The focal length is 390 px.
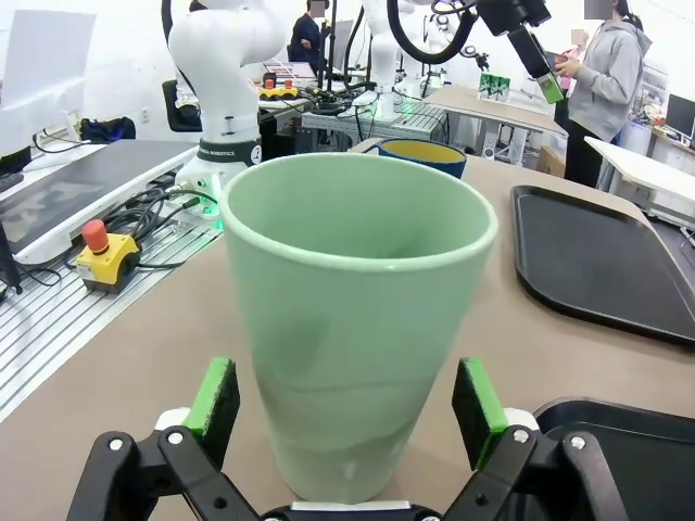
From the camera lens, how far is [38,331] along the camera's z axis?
0.438m

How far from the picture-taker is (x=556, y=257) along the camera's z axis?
1.381 feet

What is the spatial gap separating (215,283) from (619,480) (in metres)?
0.355

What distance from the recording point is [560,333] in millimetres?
312

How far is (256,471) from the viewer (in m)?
0.196

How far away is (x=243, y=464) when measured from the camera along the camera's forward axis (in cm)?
19.9

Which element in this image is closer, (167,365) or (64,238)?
(167,365)

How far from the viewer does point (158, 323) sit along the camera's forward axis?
0.953 feet

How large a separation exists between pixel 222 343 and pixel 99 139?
2415 millimetres

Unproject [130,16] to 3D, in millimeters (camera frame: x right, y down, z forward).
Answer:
(-1559, -1819, 2081)

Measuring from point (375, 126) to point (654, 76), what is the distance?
4372mm

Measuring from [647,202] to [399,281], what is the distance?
4.020 meters

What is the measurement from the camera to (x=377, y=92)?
1598mm

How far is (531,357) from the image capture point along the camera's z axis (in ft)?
0.942

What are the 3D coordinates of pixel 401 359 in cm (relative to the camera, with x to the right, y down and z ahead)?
(1.5, 2.5, 10.7)

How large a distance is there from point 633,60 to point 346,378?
6.477 ft

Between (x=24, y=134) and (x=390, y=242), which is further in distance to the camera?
(x=24, y=134)

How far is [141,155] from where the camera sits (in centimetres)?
89.2

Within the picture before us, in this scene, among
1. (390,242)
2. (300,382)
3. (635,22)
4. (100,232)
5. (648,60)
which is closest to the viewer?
(300,382)

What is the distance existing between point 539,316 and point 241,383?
263 mm

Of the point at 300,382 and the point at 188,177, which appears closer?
the point at 300,382

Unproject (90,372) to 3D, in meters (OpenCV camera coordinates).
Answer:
(-0.189, 0.075, 0.238)

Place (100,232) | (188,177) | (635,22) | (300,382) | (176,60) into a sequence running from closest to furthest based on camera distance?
(300,382) → (100,232) → (176,60) → (188,177) → (635,22)
